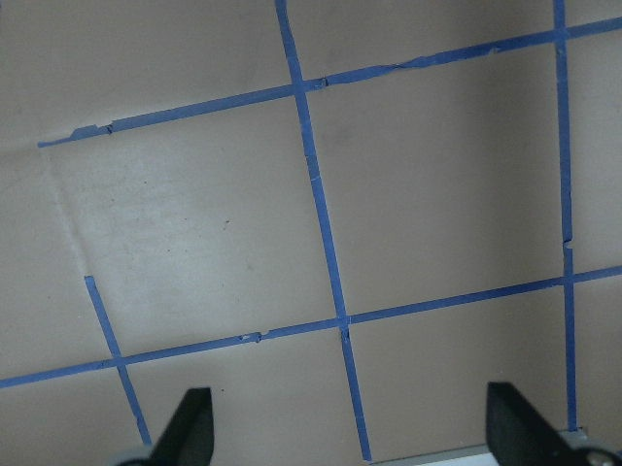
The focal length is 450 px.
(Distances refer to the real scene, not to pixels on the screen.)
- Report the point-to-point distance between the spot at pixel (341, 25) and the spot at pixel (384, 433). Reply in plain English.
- The straight-line distance between the spot at pixel (341, 25) and the spot at pixel (384, 433) is 0.441 metres.
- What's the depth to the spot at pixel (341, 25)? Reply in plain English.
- From the viewpoint of this photo, the spot at pixel (341, 25) is 0.395 metres away.
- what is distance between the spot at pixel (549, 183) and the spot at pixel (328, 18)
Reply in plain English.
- The actual distance between the spot at pixel (549, 183) and the spot at pixel (328, 18) is close to 0.263 metres.
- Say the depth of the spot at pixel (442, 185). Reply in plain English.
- Relative to the camera, the spot at pixel (442, 185) sits at a depth of 0.439 metres.
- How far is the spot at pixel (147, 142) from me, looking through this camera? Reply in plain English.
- The scene depth at the spot at pixel (147, 142) is 0.422 metres.
